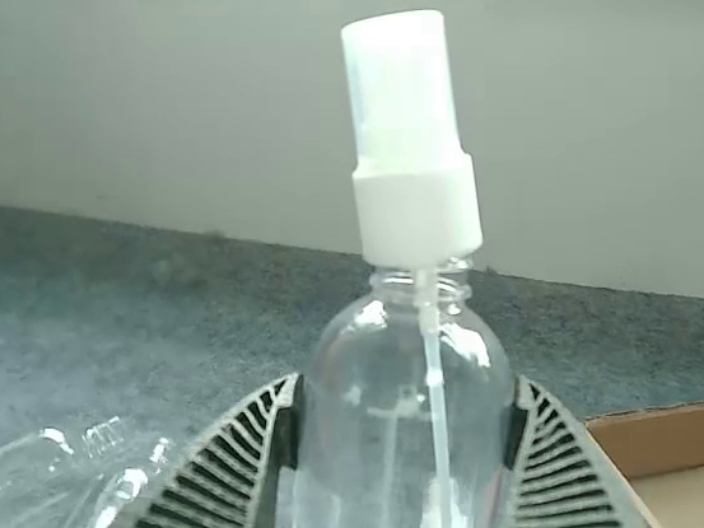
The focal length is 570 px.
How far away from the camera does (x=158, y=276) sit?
461 mm

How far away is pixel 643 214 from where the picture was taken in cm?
42.0

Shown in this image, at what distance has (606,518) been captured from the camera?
8.0cm

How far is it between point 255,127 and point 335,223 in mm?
102

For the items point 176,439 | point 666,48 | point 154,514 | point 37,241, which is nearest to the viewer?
point 154,514

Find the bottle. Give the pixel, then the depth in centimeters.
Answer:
(394, 396), 10.1 centimeters

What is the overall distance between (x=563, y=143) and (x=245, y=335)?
0.868ft

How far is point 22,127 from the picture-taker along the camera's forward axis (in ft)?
1.77

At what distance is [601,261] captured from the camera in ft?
1.46

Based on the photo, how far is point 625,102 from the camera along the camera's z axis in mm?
391

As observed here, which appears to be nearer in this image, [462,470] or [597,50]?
[462,470]

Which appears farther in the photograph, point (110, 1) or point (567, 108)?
point (110, 1)

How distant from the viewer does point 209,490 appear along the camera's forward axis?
8.8cm

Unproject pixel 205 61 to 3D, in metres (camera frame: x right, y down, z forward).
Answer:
(-0.115, -0.159, 0.463)

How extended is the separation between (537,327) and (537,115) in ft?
0.50

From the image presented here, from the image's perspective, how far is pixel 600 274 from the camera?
44.9 centimetres

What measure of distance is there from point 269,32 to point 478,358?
0.40 m

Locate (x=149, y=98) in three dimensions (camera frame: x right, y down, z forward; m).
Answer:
(-0.168, -0.138, 0.491)
